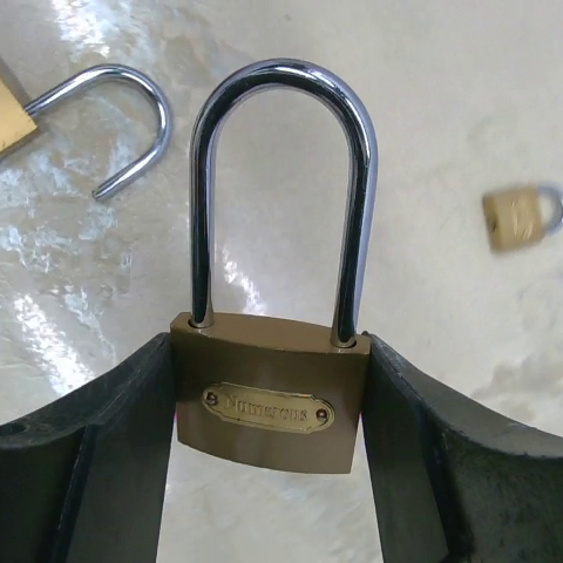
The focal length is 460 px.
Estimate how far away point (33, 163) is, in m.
0.23
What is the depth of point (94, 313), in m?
0.24
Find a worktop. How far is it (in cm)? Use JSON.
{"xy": [453, 106], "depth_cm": 27.9}
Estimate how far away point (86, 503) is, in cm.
7.0
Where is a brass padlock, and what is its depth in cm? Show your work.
Position in the image: (269, 405)
Edges: (265, 467), (281, 60)
Size in the image = √((281 − 265)² + (467 − 60)²) = 407 px
Actual size ≈ 10.7 cm
Depth = focal length × actual size / size in the image = 460 × 10.7 / 407 = 12.1 cm
